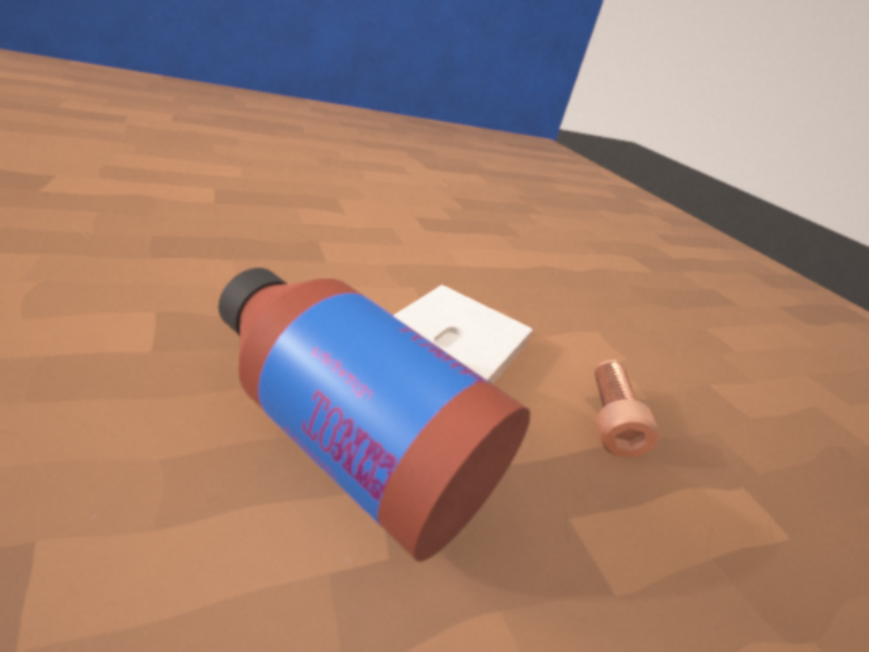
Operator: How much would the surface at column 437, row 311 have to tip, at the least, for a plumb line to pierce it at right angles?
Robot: approx. 0 degrees
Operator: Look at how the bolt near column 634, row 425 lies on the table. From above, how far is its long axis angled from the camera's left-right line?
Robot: approx. 83 degrees
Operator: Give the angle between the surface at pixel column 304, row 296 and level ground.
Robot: approx. 15 degrees
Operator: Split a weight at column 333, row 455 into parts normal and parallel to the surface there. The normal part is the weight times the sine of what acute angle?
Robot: approx. 3 degrees
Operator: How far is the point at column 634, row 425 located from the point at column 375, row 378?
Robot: approx. 0.127 m
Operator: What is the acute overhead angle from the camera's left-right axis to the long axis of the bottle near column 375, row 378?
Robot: approx. 40 degrees
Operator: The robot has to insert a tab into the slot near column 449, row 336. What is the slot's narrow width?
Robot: approx. 0.011 m
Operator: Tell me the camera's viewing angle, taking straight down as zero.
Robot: approx. 58 degrees
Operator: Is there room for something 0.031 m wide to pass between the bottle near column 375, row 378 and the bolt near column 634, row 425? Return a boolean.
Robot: true
